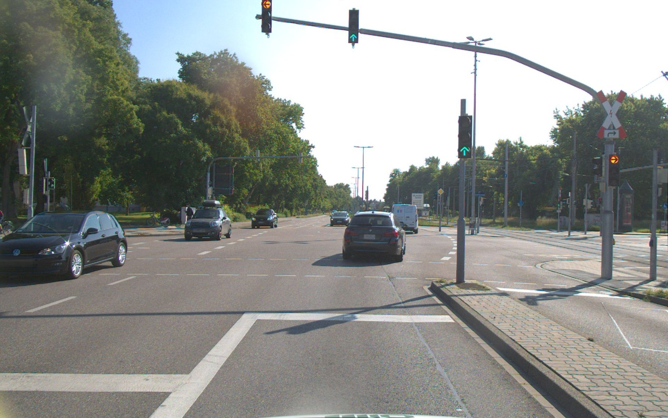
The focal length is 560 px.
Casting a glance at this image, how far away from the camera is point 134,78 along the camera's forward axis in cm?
4752

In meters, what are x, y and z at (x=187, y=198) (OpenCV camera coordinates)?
(-13.09, -0.58, 48.38)

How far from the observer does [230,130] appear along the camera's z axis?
4769 cm

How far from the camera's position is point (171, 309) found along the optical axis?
8497mm

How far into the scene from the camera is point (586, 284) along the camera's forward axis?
13141mm

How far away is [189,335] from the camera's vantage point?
6772mm

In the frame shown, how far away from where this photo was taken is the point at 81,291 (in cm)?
1036

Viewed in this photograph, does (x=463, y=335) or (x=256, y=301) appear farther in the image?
(x=256, y=301)

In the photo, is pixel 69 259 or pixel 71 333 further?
pixel 69 259

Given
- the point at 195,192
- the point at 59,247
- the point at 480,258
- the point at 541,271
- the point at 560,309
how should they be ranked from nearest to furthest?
1. the point at 560,309
2. the point at 59,247
3. the point at 541,271
4. the point at 480,258
5. the point at 195,192

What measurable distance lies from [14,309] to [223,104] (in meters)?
41.2

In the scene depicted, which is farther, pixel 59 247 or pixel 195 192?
pixel 195 192

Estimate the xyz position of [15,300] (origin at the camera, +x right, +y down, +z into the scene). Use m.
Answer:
(-5.38, 1.50, 9.33)

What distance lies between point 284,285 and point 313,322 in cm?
358

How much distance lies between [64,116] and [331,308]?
39381 mm

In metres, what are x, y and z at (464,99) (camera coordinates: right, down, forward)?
(2.52, -2.03, 11.28)

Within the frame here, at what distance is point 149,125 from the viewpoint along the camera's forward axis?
144ft

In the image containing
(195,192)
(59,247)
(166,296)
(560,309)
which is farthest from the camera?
(195,192)

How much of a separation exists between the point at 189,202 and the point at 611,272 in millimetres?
37995

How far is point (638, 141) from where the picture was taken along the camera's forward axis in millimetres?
77269

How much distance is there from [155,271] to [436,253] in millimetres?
10529

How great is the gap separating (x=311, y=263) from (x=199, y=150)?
3001cm

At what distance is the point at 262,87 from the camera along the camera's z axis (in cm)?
5729
